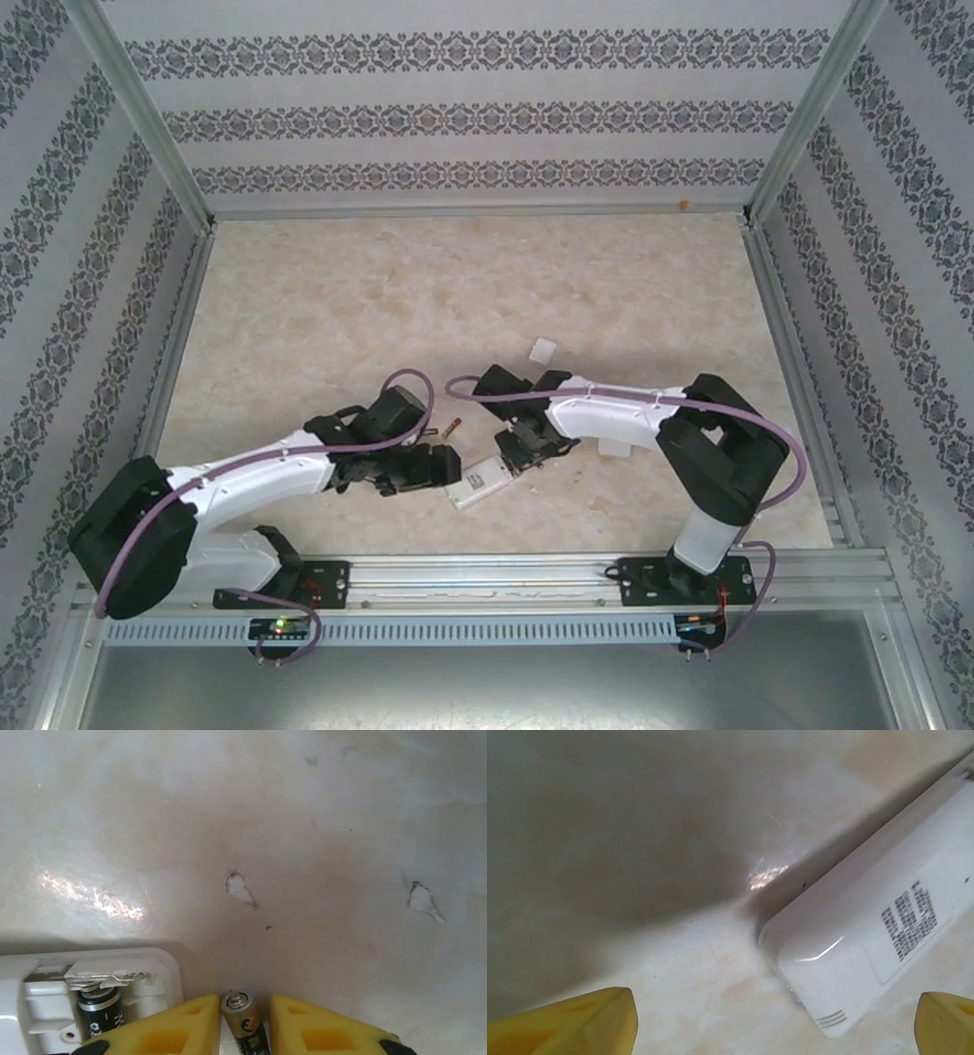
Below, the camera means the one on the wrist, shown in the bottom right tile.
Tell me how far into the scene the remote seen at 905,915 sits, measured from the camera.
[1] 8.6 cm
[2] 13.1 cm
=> 2
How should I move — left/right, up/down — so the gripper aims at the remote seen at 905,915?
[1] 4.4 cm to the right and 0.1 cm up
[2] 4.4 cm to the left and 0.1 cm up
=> 1
